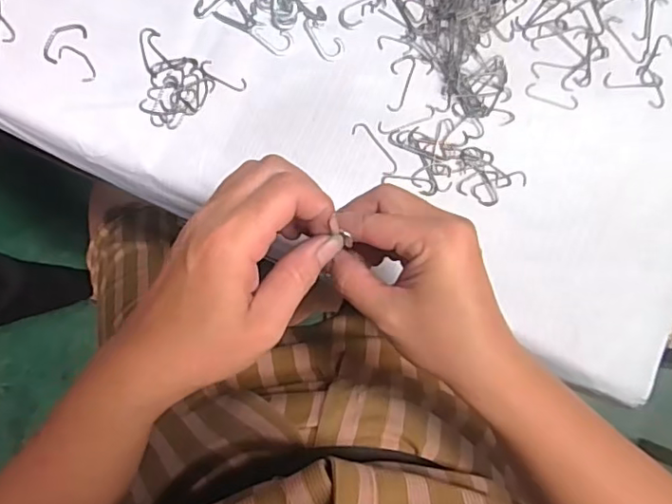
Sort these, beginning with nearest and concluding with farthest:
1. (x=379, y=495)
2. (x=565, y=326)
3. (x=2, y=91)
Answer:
(x=379, y=495) → (x=2, y=91) → (x=565, y=326)

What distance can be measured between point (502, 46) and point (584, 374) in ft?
0.793

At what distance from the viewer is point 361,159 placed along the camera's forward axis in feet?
1.329

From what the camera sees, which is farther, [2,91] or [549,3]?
[549,3]

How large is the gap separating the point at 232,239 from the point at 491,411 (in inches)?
5.99

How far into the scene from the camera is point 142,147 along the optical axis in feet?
1.262

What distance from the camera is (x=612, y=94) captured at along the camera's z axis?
0.427 m

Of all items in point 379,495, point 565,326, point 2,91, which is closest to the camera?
point 379,495

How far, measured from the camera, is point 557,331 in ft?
1.384

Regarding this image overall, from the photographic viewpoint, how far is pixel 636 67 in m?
0.430

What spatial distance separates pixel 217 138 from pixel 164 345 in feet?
0.612

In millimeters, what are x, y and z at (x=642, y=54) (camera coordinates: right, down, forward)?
(226, -148, 431)

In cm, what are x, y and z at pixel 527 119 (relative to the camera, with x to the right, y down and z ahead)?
(13.8, -9.8, 42.0)

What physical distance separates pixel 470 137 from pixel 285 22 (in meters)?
0.158

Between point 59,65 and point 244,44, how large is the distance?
13.2 centimetres

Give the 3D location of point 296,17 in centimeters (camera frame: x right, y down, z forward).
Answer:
(-3.0, -17.2, 40.2)

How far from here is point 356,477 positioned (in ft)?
0.904

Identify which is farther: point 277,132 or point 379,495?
point 277,132

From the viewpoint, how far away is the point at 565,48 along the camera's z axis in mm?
428

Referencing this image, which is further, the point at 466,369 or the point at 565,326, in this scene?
the point at 565,326

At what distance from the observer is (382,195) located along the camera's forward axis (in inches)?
12.27

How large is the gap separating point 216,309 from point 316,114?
0.204 m

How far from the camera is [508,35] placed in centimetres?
42.2
